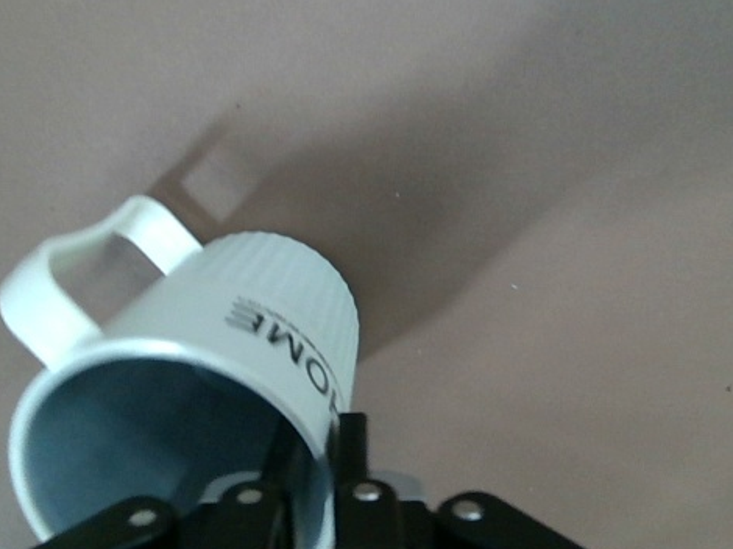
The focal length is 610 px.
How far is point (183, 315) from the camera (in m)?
0.15
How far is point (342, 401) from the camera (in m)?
0.16
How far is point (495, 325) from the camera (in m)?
0.23
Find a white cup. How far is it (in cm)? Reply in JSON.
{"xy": [164, 401], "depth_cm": 20.0}
